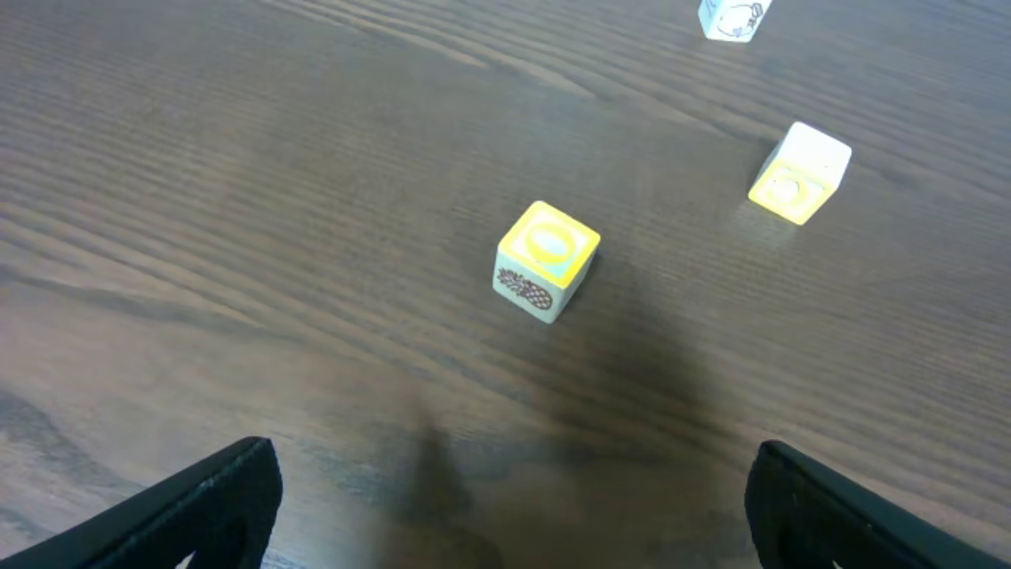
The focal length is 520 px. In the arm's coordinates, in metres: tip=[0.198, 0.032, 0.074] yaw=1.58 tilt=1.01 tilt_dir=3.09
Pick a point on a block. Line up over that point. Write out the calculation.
Block: at (548, 244)
Spot straight below the gripper: (477, 523)
Error right in the image ≈ 0.021 m
Error up in the image ≈ 0.093 m
Image right, in the arm's axes = (cos(yaw), sin(yaw)) = (cos(1.58), sin(1.58)) = (-0.009, 1.000)
Image up, in the arm's axes = (-sin(yaw), cos(yaw)) = (-1.000, -0.009)
Move = error right × image right + error up × image up = 0.021 × (-0.009, 1.000) + 0.093 × (-1.000, -0.009) = (-0.093, 0.020) m
Goal = tip + move = (0.198, 0.032) + (-0.093, 0.020) = (0.105, 0.052) m
Distance to move = √((-0.093)² + 0.020²) = 0.095 m
Already lined up (within 0.02 m)? 0.095 ≥ 0.02, so no
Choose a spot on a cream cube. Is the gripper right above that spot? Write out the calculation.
Cream cube: at (732, 26)
Spot straight below the gripper: (477, 523)
Error right in the image ≈ 0.145 m
Error up in the image ≈ 0.282 m
Image right, in the arm's axes = (cos(yaw), sin(yaw)) = (cos(1.58), sin(1.58)) = (-0.009, 1.000)
Image up, in the arm's axes = (-sin(yaw), cos(yaw)) = (-1.000, -0.009)
Move = error right × image right + error up × image up = 0.145 × (-0.009, 1.000) + 0.282 × (-1.000, -0.009) = (-0.283, 0.142) m
Goal = tip + move = (0.198, 0.032) + (-0.283, 0.142) = (-0.085, 0.174) m
Distance to move = √((-0.283)² + 0.142²) = 0.317 m
Lined up (within 0.02 m)? 0.317 ≥ 0.02, so no
